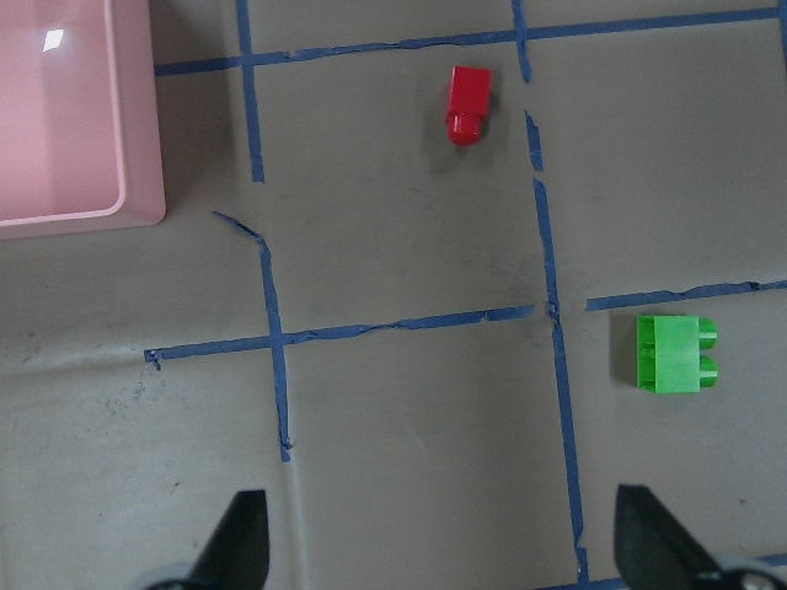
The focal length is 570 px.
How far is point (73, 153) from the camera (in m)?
0.478
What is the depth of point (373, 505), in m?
0.480
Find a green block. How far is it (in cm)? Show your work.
Pixel: (674, 354)
Endpoints: (676, 315), (676, 393)
Size in pixels = 393 - 315 = 78 px
True size: about 6.3 cm
Distance from the camera = focal length * true size / size in pixels = 570 * 6.3 / 78 = 46.0 cm
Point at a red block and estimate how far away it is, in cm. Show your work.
Pixel: (467, 101)
Endpoints: (464, 145), (472, 68)
Size in pixels = sqrt((472 - 464)^2 + (145 - 68)^2) = 77 px
True size: about 6.0 cm
Distance from the camera = focal length * true size / size in pixels = 570 * 6.0 / 77 = 44.4 cm
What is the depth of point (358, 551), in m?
0.478
